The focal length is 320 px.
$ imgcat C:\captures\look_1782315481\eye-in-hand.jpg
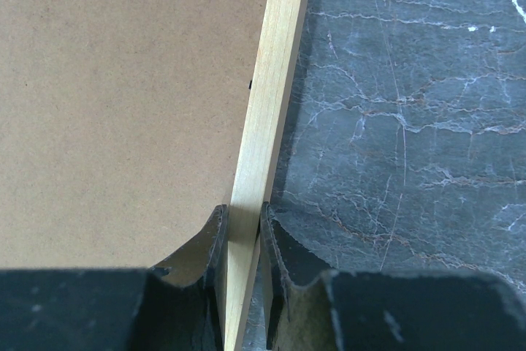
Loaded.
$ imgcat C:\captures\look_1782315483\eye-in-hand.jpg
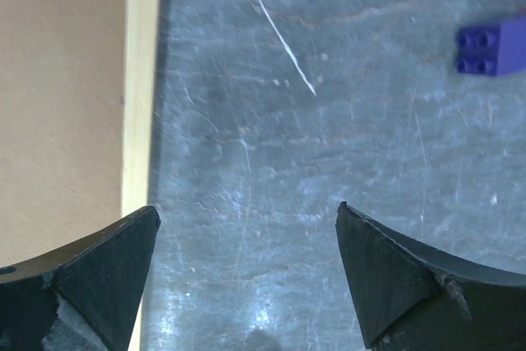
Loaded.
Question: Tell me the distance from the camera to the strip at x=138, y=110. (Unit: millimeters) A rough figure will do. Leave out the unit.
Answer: 188

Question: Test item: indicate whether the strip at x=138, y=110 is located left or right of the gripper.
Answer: left

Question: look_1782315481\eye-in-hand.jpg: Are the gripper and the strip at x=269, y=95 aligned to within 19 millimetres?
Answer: Nope.

